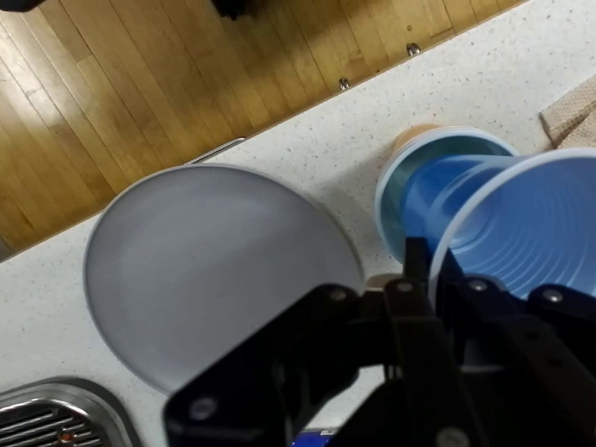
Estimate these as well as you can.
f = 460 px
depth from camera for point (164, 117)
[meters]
about 1.163 m

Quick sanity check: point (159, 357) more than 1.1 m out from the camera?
no

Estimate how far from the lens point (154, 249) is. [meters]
about 0.423 m

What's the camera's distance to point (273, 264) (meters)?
about 0.420 m

